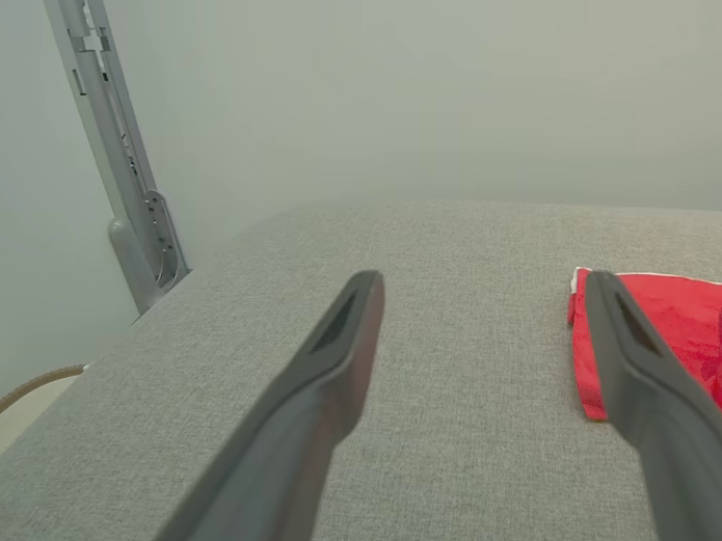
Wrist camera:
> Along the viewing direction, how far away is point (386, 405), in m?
0.275 meters
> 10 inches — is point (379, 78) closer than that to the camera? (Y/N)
N
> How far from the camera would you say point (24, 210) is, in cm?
68.3 centimeters
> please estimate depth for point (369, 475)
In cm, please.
24.4 centimeters
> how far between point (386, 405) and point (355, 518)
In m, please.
0.062 meters
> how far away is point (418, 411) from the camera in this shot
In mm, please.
269 millimeters
